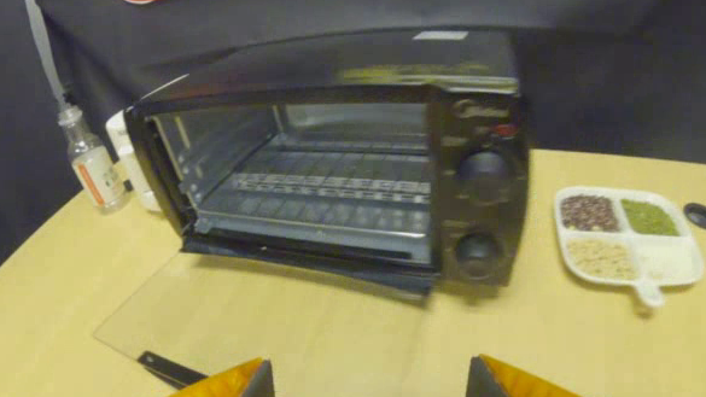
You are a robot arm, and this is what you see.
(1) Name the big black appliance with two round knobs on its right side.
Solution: A toaster oven
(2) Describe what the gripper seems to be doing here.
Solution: It seems to be working with the open oven, perhaps about to close its door or put something inside.
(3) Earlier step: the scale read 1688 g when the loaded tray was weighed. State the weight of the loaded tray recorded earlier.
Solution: 1688 g
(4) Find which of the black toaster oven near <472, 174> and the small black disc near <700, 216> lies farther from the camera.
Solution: the small black disc
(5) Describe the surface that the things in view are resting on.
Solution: They are on a pale yellowish, wood-like tabletop.
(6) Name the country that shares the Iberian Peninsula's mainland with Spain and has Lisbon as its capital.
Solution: That country is Portugal.
